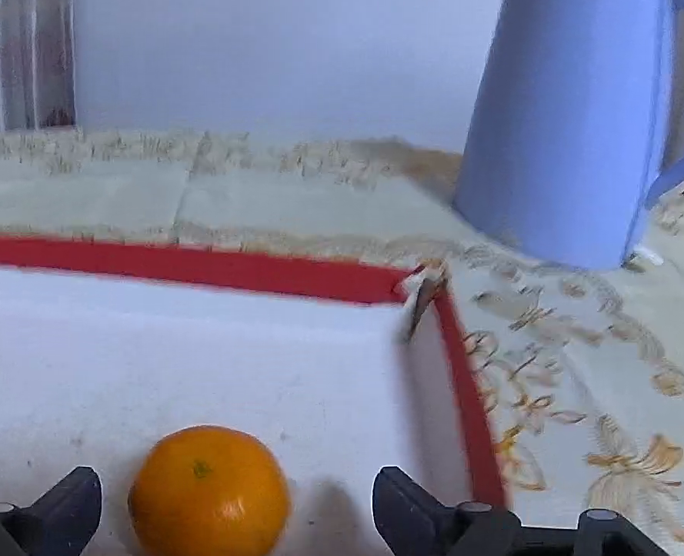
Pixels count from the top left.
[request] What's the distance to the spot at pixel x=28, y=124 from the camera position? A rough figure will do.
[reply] 108 centimetres
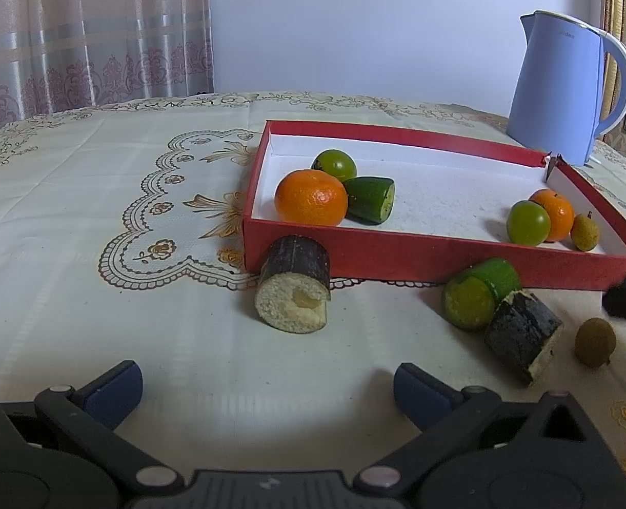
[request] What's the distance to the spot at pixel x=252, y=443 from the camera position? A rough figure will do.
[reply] 12 centimetres
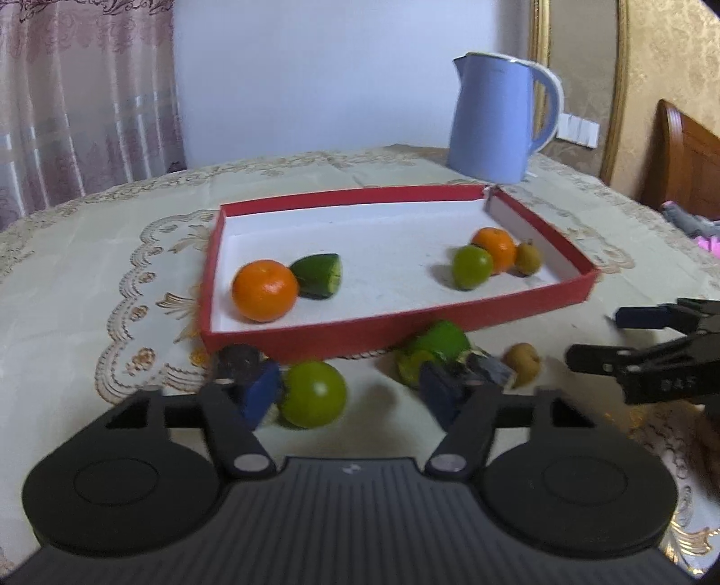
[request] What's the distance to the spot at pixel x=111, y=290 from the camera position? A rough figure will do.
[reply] 24 centimetres
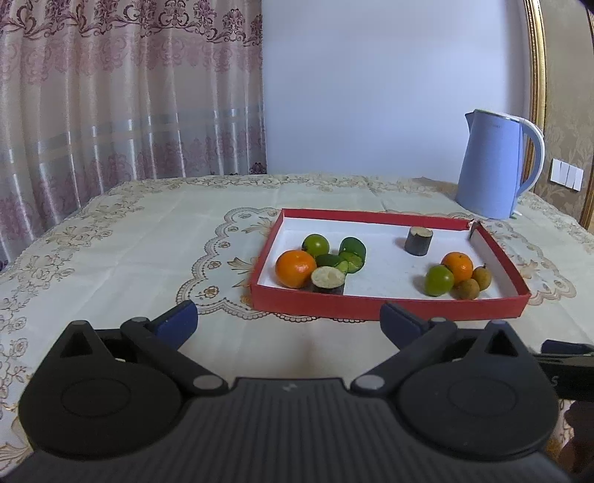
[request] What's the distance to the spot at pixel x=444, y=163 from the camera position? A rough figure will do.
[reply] 101 centimetres
